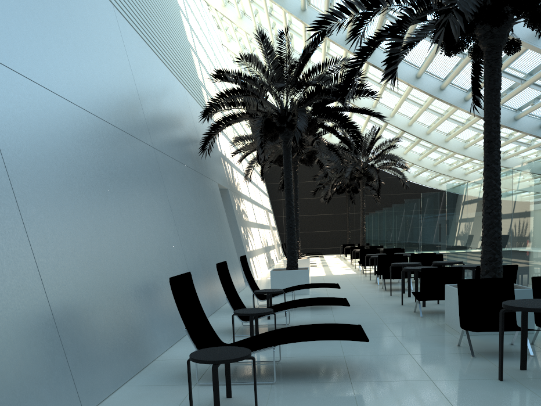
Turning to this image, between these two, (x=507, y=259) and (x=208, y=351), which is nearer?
(x=208, y=351)

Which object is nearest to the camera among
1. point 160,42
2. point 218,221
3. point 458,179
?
point 160,42

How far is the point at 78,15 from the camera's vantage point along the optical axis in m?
7.67

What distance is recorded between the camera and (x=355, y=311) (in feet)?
32.1

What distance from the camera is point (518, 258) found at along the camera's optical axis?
9.47 meters

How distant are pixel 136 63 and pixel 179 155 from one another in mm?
2145

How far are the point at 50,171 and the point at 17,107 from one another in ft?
2.05

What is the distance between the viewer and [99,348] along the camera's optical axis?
16.3ft

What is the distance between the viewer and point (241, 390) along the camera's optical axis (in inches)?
192

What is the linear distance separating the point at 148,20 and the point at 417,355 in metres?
9.87

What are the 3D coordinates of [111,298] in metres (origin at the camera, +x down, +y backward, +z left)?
(1.07, -5.64, 1.81)

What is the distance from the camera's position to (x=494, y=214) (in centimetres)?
758

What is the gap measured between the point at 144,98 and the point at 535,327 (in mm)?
7809

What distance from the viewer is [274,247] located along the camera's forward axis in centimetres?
3097

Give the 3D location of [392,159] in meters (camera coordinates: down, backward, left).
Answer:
(-2.15, -26.68, -6.19)

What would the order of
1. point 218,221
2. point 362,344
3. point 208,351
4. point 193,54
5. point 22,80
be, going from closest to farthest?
point 208,351 → point 22,80 → point 362,344 → point 218,221 → point 193,54

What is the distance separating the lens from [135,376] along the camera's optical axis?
18.3ft

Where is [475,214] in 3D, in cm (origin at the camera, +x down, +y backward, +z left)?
(28, -1209, -482)

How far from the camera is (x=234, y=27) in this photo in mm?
29085

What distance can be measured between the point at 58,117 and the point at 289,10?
1558 centimetres

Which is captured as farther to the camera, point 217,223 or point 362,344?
point 217,223

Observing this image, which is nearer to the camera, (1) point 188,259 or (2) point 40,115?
(2) point 40,115

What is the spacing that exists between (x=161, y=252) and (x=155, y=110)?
143 inches
